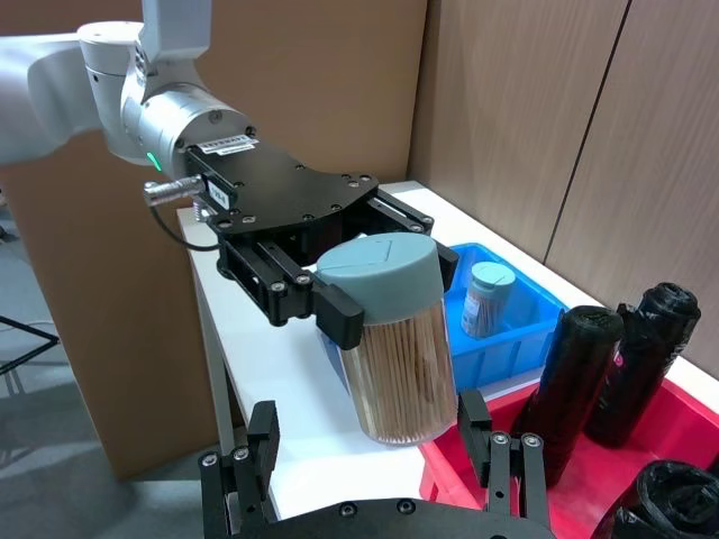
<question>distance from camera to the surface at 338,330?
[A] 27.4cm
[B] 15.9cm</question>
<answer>B</answer>
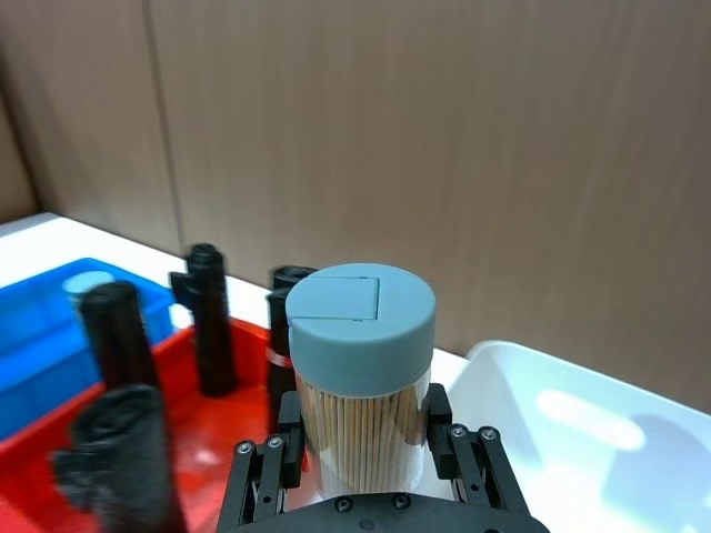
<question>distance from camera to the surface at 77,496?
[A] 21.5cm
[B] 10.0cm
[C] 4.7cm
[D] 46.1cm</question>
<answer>A</answer>
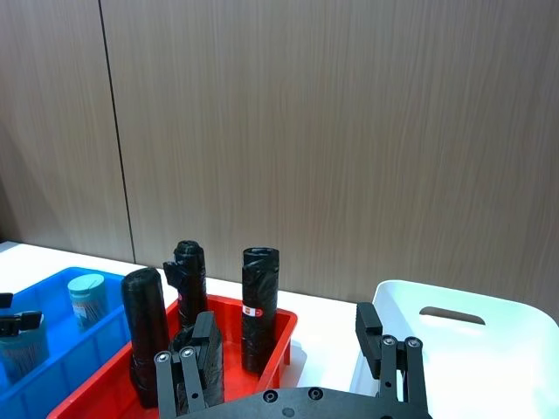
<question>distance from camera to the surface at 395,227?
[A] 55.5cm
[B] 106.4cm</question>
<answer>A</answer>
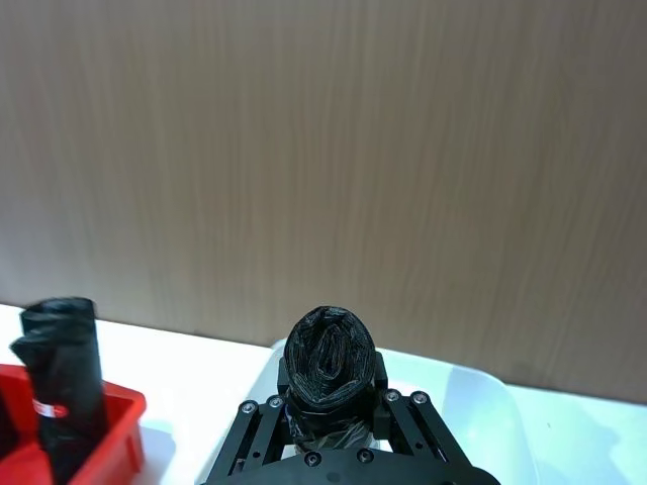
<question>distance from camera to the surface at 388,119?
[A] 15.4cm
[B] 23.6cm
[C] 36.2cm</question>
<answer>C</answer>
